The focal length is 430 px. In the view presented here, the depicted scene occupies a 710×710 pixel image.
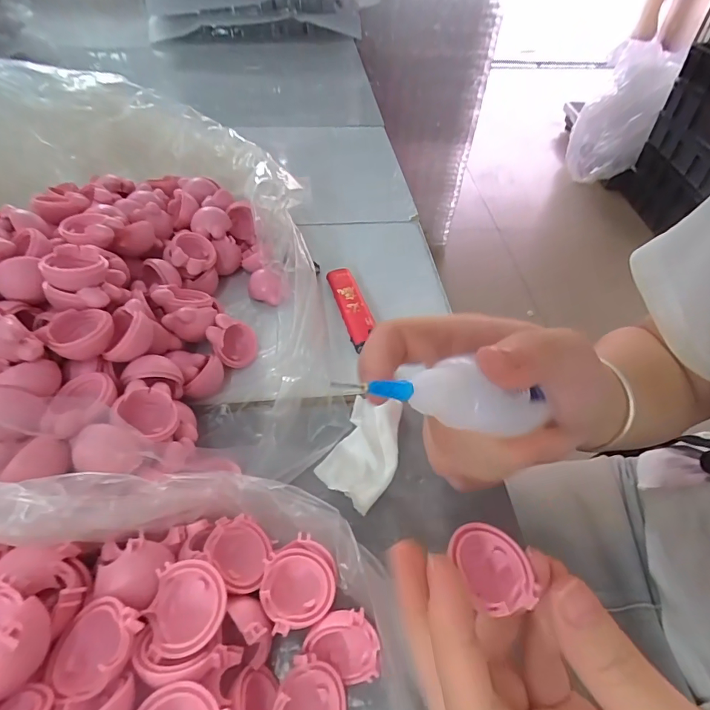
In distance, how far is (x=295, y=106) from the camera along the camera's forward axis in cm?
92.6

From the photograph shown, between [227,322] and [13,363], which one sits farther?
[227,322]

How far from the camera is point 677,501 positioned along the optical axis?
0.335 meters

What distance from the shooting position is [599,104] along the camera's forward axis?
2040 mm

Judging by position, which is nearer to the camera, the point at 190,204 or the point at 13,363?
the point at 13,363

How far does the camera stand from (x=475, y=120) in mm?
1399

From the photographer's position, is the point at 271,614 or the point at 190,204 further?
the point at 190,204

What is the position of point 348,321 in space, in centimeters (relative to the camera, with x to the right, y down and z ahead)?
(-0.5, -2.3, 29.4)

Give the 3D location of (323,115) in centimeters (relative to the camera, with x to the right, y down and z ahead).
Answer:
(-7.2, -54.3, 97.9)

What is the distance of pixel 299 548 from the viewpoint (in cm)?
18.6

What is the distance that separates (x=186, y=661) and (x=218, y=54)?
989 mm

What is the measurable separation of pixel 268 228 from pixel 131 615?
248 millimetres

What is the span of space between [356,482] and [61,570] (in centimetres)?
12.7

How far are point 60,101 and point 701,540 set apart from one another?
1.974ft

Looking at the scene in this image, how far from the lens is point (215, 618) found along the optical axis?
6.06 inches

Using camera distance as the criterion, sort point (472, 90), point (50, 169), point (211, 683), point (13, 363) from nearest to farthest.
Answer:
point (211, 683) → point (13, 363) → point (50, 169) → point (472, 90)

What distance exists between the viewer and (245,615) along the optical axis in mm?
163

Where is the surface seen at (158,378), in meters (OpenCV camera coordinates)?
(-0.098, 0.012, 0.217)

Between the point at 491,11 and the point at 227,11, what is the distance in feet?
2.855

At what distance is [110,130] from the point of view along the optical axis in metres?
0.371

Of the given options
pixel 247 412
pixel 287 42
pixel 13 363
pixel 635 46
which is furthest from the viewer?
pixel 635 46

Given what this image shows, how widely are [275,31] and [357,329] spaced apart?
0.833m

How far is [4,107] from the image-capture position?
33.5cm
